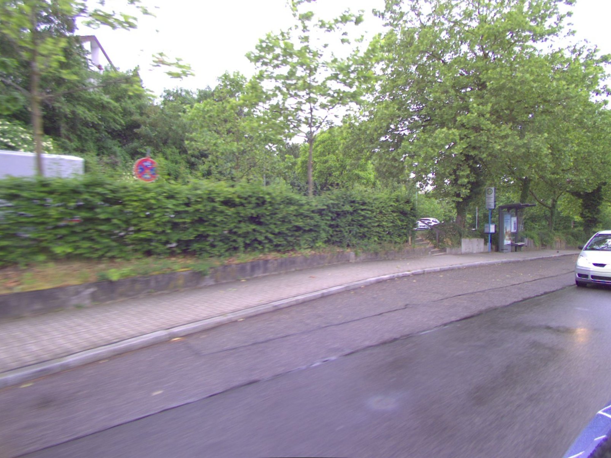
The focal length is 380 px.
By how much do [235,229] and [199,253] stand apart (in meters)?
1.05

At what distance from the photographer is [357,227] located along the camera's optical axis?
525 inches

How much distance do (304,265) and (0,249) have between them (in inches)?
273

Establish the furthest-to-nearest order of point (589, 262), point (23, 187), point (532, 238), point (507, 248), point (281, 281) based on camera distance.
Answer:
point (532, 238), point (507, 248), point (589, 262), point (281, 281), point (23, 187)

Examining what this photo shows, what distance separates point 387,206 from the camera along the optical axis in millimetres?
14864

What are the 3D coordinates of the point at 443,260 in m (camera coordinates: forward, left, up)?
(14.65, -5.34, -1.17)

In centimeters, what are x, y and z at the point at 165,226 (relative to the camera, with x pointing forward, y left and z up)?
(801, 297, 5)

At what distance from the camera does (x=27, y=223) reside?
21.0 ft

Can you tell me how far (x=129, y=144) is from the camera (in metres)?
34.5

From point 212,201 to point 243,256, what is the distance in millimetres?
1461

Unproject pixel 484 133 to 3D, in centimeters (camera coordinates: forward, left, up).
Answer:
(1648, -779, 400)

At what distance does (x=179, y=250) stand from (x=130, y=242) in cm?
100

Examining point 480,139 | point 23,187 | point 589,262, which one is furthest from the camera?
point 480,139

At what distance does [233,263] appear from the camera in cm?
871

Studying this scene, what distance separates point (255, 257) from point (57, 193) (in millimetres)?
4391

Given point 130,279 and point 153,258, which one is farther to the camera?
point 153,258

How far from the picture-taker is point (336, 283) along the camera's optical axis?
8.71 m

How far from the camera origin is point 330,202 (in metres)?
12.3

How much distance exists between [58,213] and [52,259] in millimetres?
871

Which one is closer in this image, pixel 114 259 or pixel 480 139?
pixel 114 259

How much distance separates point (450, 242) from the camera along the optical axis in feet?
60.0

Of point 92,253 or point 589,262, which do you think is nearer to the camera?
point 92,253

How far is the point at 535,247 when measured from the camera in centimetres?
2748
